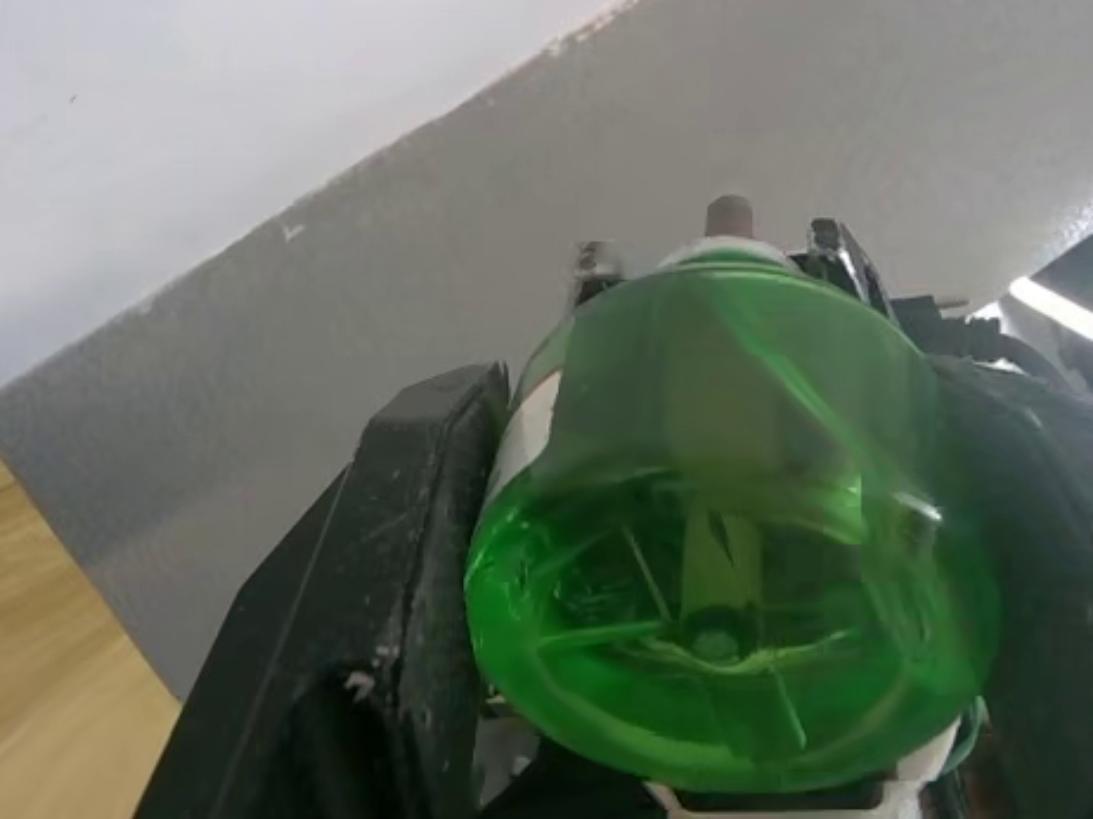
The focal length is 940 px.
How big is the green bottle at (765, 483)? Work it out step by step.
Real size ~ 4.4 cm
Edges: (677, 787), (824, 285)
Size in the image = sqrt((824 - 677)**2 + (787 - 285)**2) = 523 px
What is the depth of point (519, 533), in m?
0.069
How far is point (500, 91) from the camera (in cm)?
71.2
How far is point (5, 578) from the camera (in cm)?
46.1
